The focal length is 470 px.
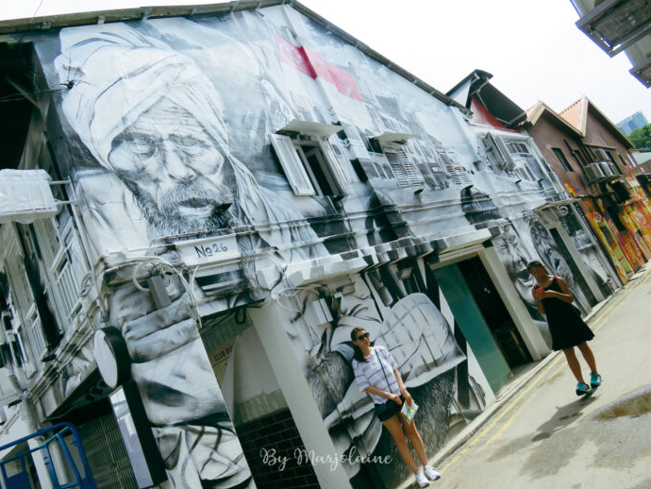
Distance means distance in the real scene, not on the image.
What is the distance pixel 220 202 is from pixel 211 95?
2014 millimetres

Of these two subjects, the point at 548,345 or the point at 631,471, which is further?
the point at 548,345

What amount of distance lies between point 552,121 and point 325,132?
615 inches

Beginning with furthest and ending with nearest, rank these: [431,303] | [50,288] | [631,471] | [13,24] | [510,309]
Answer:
1. [510,309]
2. [431,303]
3. [50,288]
4. [13,24]
5. [631,471]

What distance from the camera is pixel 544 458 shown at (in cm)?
502

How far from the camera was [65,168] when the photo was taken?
18.5ft

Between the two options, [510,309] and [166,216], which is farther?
[510,309]

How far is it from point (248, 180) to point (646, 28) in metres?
5.40

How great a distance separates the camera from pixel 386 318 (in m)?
7.44

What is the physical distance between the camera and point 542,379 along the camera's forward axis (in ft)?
29.1

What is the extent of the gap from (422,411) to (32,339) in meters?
6.75

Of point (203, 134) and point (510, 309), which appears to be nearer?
point (203, 134)

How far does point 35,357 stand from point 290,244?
16.8ft

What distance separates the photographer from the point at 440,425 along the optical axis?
7.26m

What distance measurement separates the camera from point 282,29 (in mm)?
9930

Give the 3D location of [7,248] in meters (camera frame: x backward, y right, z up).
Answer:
(-8.60, -5.87, -0.08)

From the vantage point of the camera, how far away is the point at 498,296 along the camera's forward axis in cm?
1201

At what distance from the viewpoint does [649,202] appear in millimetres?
27421

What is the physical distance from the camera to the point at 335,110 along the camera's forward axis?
960cm

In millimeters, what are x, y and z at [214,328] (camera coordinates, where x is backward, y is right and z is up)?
(-7398, -1760, -1326)

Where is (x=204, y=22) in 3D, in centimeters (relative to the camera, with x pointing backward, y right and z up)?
(-820, -213, 391)

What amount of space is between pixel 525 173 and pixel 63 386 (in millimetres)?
15067

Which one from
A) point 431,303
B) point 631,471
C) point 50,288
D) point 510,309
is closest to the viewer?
point 631,471
